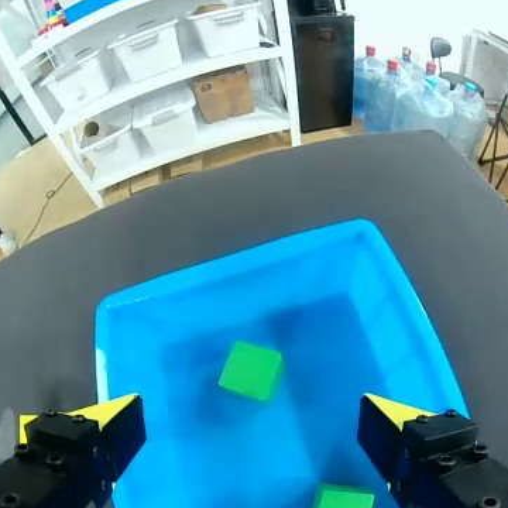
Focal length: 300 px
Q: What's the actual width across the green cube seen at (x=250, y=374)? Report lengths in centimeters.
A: I'd estimate 3cm.
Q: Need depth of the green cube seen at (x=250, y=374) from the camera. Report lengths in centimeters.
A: Close to 17cm.
